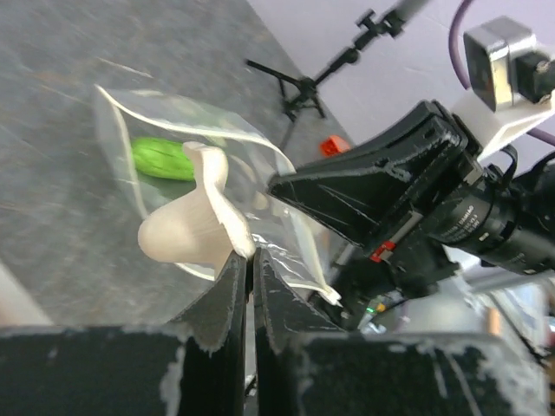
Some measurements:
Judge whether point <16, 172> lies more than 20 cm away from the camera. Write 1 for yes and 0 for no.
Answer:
1
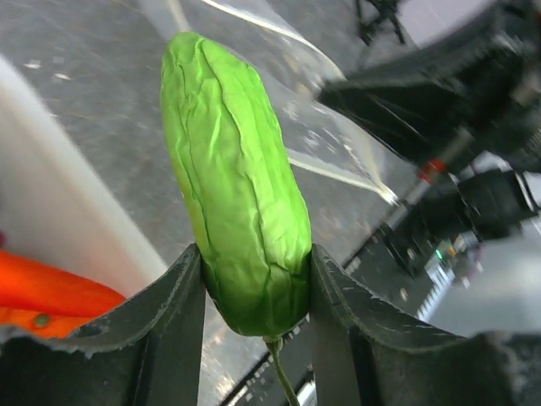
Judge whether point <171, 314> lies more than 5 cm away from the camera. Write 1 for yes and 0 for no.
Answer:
1
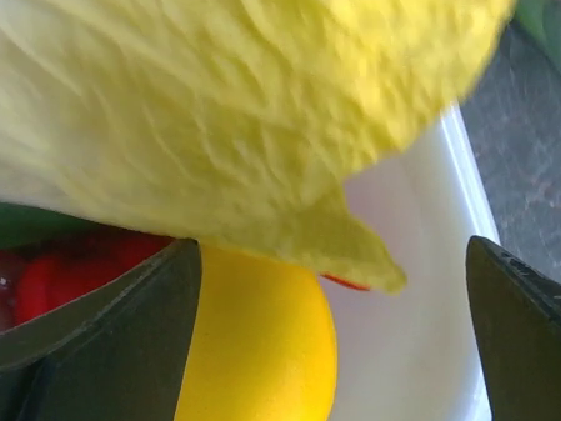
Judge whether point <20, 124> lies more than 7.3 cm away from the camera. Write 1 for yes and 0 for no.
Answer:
1
